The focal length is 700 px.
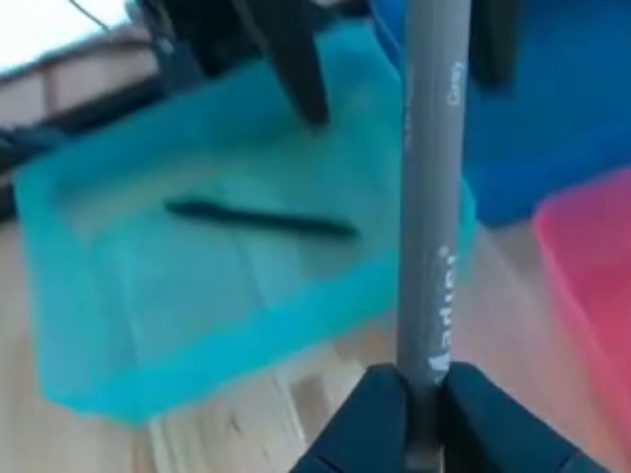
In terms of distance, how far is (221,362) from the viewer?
1.291 feet

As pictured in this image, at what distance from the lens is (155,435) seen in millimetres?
417

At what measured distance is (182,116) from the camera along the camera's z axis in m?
0.499

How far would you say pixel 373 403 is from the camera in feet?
0.295

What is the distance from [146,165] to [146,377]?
7.66 inches

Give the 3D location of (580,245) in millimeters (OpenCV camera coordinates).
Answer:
(153, 5, 391)

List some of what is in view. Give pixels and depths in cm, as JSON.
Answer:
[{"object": "dark pen", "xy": [264, 215], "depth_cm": 48.1}, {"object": "grey stick", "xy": [428, 170], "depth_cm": 9.0}]

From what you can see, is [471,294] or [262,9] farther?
[471,294]

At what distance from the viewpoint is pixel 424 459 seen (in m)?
0.094

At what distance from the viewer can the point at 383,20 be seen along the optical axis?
1.602 ft

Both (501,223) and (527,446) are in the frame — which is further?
(501,223)

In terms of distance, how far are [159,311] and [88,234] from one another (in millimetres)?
92

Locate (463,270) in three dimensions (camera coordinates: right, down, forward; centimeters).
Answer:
(9.2, 2.1, 42.4)

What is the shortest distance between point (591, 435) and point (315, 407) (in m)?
0.153

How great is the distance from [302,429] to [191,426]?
6.9 cm

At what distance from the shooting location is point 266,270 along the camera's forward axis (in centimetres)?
46.1

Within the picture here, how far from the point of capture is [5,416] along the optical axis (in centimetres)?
45.2
